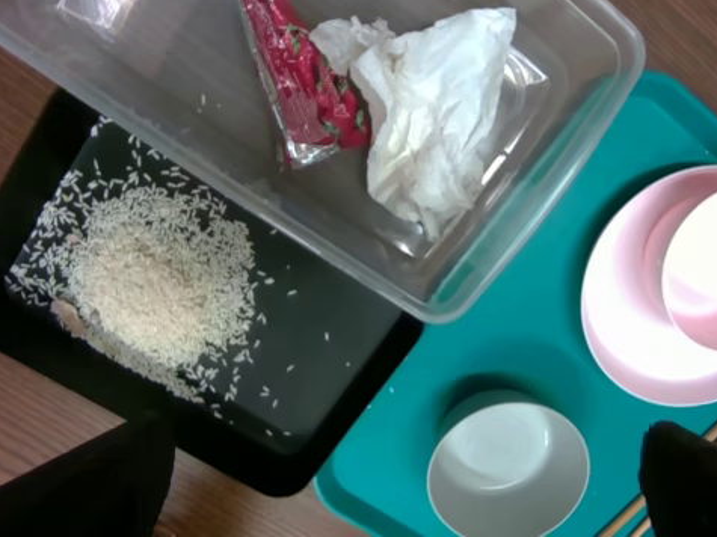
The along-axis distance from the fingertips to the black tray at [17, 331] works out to 220 mm.
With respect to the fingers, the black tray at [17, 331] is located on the left.
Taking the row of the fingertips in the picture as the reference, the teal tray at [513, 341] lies above it.
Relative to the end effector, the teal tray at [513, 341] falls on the right.
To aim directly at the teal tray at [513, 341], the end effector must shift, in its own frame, down.
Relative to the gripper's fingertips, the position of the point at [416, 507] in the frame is lower.
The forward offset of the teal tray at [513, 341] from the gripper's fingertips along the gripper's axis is 249 mm.
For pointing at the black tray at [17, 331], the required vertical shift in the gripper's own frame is down.
